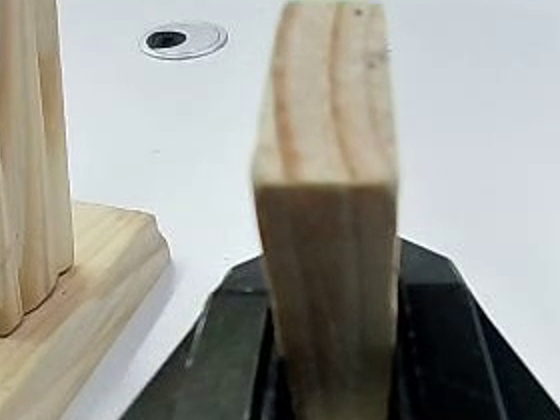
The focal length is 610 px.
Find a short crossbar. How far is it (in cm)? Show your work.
Pixel: (333, 117)
Opposite edges: (277, 336), (395, 334)
Apparent size = √((395 − 277)² + (336 − 334)²) = 118 px
True size ≈ 1.3 cm
Distance = focal length × true size / apparent size = 610 × 1.3 / 118 = 6.7 cm
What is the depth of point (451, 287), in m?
0.075
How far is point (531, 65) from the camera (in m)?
0.389
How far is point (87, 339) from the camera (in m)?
0.216
